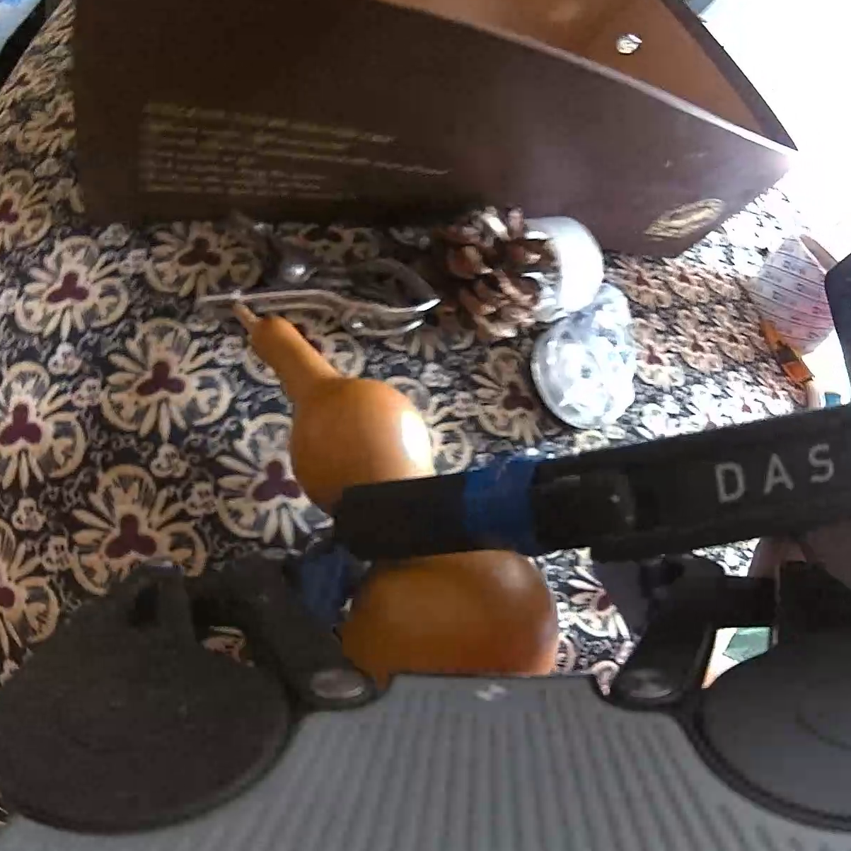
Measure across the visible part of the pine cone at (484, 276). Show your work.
Actual size: about 4.6 cm
Opposite edges: (443, 300), (550, 241)
Size in pixels = sqrt((550 - 443)^2 + (300 - 241)^2) = 122 px
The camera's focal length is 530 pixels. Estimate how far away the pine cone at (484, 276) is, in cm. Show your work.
Depth = focal length * actual size / size in pixels = 530 * 4.6 / 122 = 20.0 cm
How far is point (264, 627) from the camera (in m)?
0.071
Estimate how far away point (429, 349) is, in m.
0.198
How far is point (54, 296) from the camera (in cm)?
12.4
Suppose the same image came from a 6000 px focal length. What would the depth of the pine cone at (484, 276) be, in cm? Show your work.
Depth = focal length * actual size / size in pixels = 6000 * 4.6 / 122 = 226.2 cm
